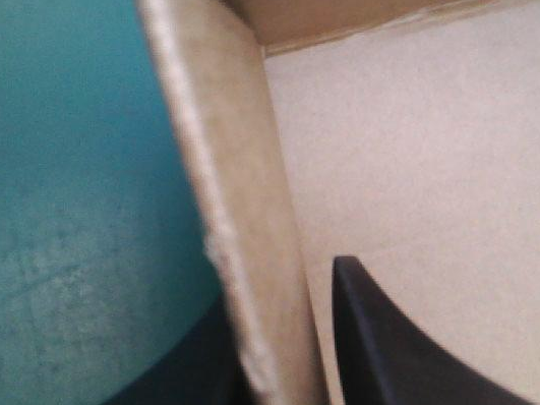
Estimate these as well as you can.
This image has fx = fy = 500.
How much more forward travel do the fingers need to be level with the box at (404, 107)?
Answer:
56 mm
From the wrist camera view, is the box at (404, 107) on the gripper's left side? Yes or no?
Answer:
no
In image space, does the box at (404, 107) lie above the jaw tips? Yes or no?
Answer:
yes
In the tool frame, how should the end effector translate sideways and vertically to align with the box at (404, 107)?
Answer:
34 mm right / 31 mm up
